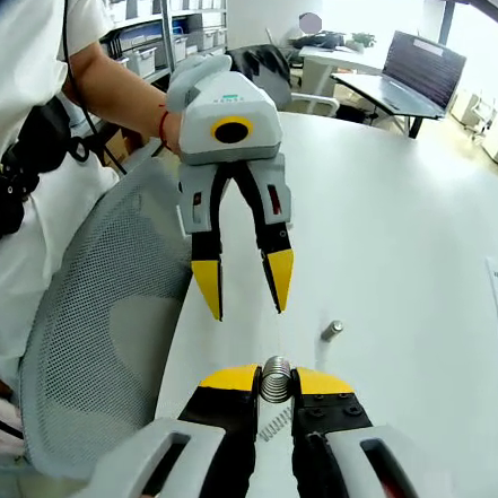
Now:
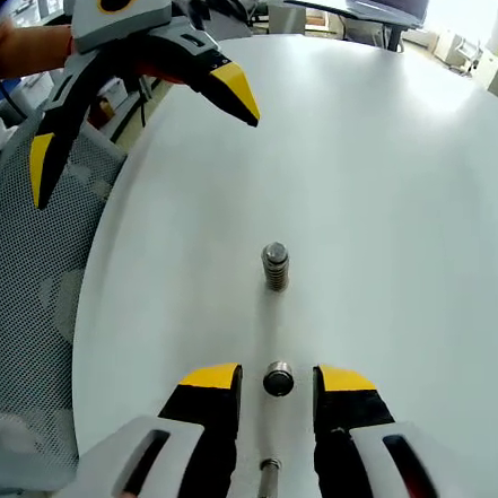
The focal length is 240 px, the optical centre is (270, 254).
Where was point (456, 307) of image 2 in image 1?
[429, 357]
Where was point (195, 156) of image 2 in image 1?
hidden
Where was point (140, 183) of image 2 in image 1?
hidden
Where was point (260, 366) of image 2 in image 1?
hidden
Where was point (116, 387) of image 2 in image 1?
hidden
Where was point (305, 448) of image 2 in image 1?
hidden
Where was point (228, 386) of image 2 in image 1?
on the gripper
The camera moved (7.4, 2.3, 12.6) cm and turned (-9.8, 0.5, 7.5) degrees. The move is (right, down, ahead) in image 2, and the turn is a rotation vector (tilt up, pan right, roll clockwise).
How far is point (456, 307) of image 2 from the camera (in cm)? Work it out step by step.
In image 1: (429, 357)
Lens distortion: too large to triangulate
Estimated depth ≈ 16.8 cm
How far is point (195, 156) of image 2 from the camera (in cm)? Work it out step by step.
In image 1: hidden, so can't triangulate
Estimated depth ≈ 24.2 cm
